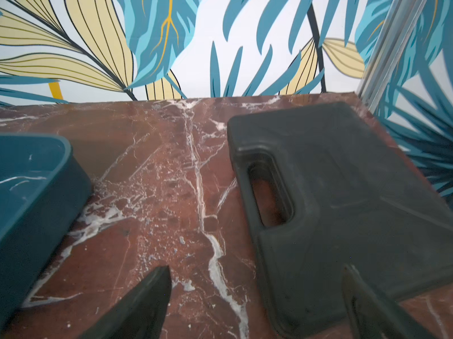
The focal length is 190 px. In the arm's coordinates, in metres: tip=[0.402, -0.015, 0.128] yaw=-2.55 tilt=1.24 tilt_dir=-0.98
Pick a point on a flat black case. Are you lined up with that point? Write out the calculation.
Flat black case: pixel (354, 191)
Spot straight below the gripper: (253, 318)
Error right in the image ≈ 0.097 m
Error up in the image ≈ 0.084 m
Image right, in the arm's axes = (cos(yaw), sin(yaw)) = (cos(-2.55), sin(-2.55)) = (-0.830, -0.558)
Image up, in the arm's axes = (-sin(yaw), cos(yaw)) = (0.558, -0.830)
Move = error right × image right + error up × image up = 0.097 × (-0.830, -0.558) + 0.084 × (0.558, -0.830) = (-0.034, -0.124) m
New position = tip + move = (0.402, -0.015) + (-0.034, -0.124) = (0.368, -0.139) m
Distance to move = √((-0.034)² + (-0.124)²) = 0.129 m
Lined up (within 0.02 m)? 0.129 ≥ 0.02, so no
